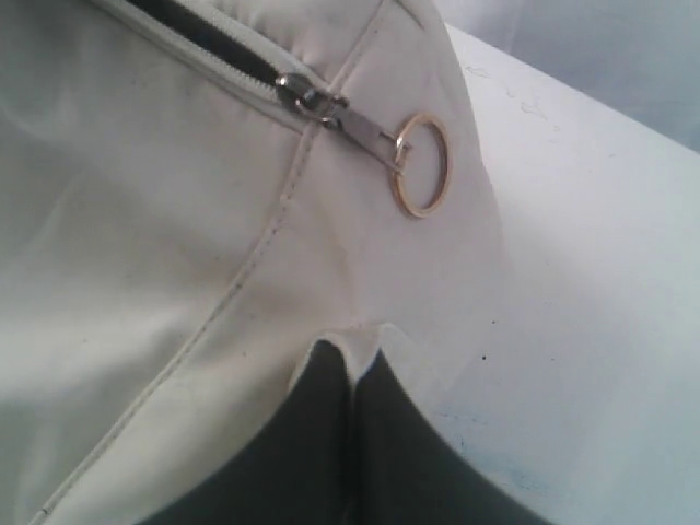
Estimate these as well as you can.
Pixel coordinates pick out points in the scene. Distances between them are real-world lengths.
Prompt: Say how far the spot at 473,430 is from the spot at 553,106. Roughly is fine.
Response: 23 cm

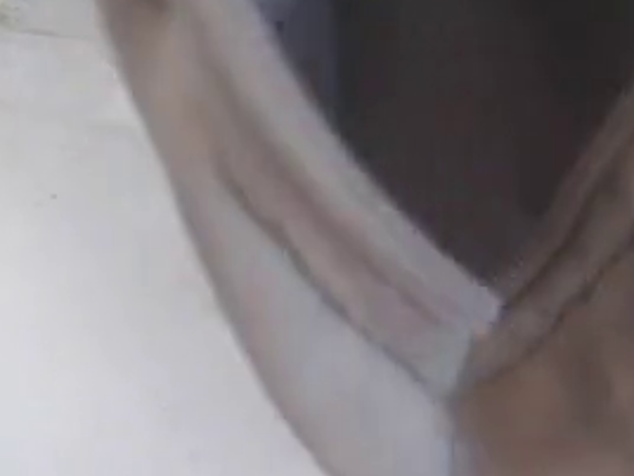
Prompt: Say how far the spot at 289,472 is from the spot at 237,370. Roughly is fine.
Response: 3 cm

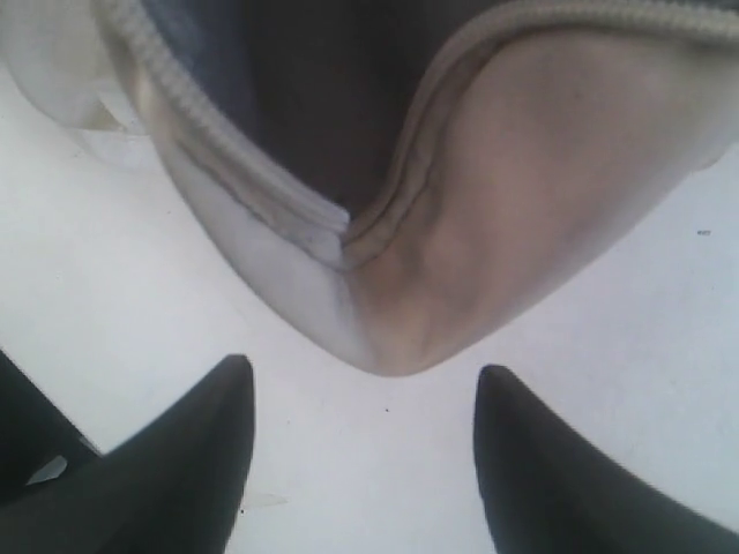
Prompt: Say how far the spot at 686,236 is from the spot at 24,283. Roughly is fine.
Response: 34 cm

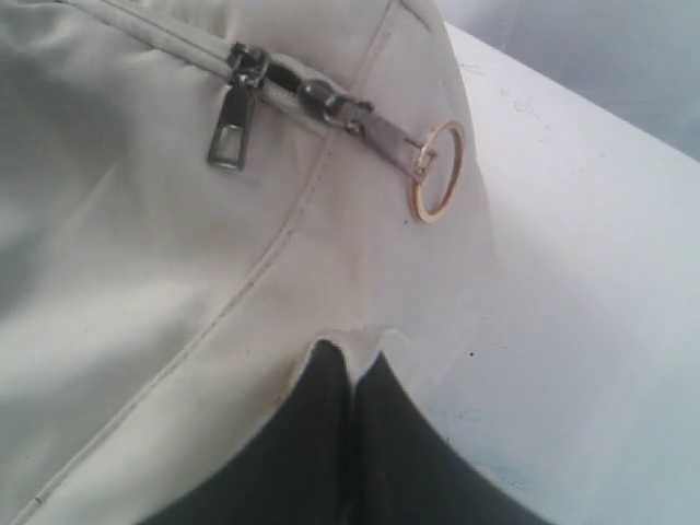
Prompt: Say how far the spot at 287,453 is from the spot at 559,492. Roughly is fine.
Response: 27 cm

